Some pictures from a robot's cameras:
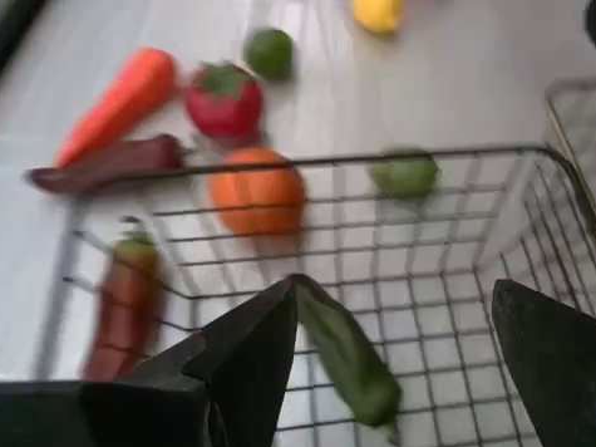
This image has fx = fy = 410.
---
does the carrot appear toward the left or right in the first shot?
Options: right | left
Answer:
left
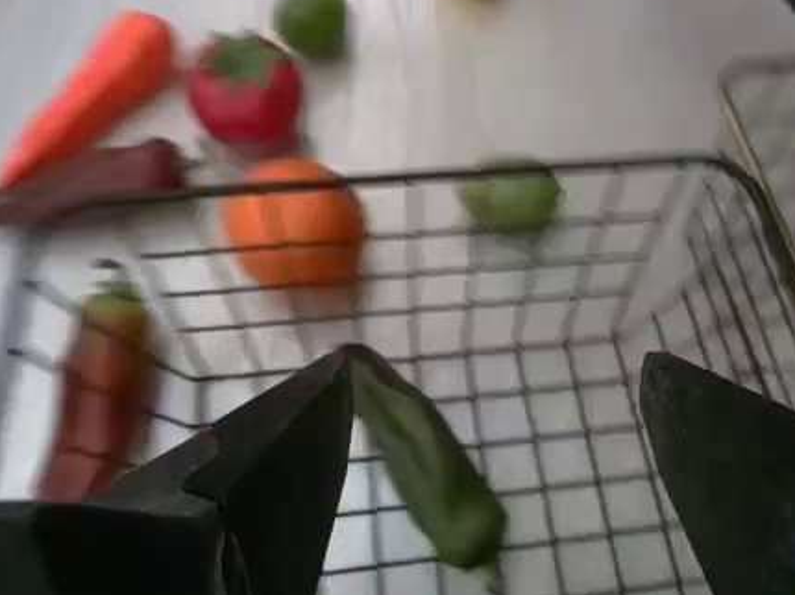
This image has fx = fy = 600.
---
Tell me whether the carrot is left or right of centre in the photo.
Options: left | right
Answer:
left
